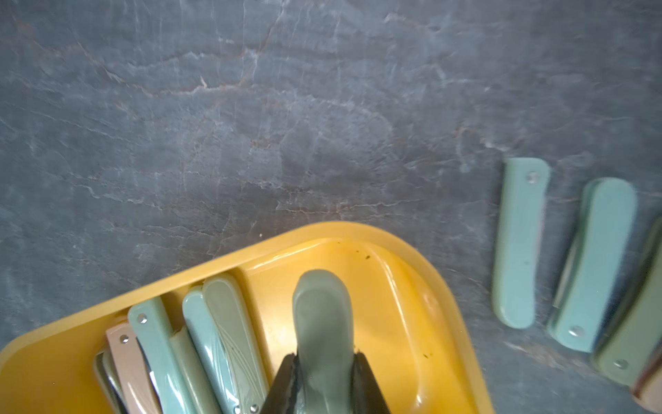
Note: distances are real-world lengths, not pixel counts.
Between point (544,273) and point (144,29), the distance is 31.1 centimeters.
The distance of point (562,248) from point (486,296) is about 5.4 centimeters.
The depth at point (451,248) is 15.3 centimeters.
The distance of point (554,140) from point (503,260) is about 7.5 centimeters.
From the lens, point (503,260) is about 14.3 centimeters away.
